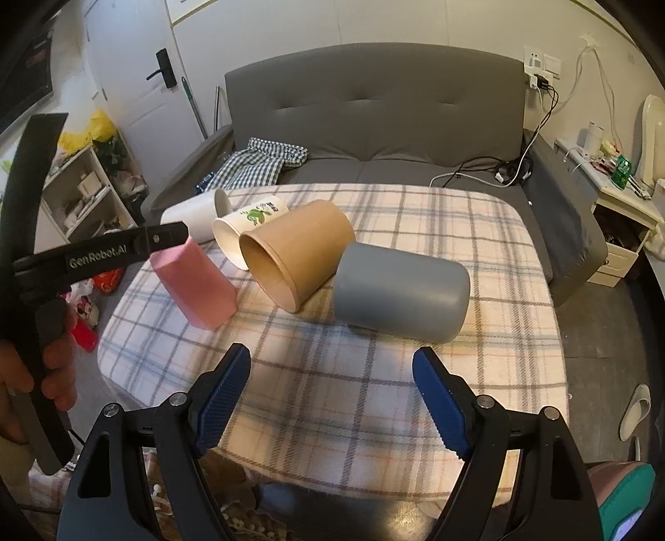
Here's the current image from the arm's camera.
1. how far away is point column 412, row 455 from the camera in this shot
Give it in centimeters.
15.1 centimeters
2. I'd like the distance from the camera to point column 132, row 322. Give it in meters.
0.272 meters
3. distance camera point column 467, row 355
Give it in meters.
0.194 meters
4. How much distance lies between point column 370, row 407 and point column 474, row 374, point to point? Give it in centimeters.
9.3 centimeters
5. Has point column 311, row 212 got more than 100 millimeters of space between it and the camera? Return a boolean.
True
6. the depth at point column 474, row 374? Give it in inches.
7.2 inches
